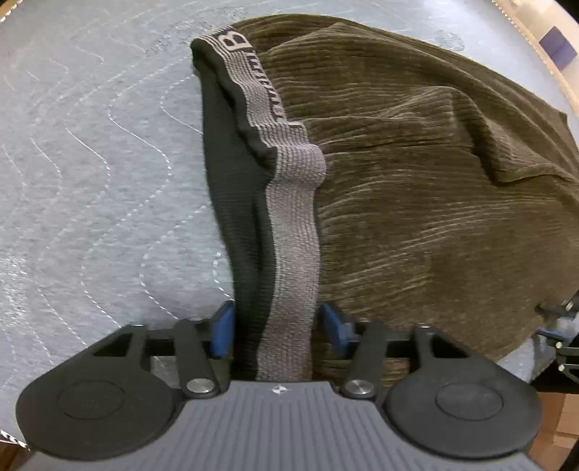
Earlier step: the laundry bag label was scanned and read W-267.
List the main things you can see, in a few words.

Brown garment, grey quilted surface, black gripper

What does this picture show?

A brown garment with a dark, grey-striped band lies on a grey quilted surface, with your black gripper at the bottom of the view.

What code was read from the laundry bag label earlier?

The laundry bag label read W-267.

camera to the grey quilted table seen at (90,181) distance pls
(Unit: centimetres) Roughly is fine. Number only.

16

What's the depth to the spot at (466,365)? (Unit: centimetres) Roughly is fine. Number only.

6

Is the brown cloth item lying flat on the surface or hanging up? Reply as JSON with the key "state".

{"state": "lying flat"}

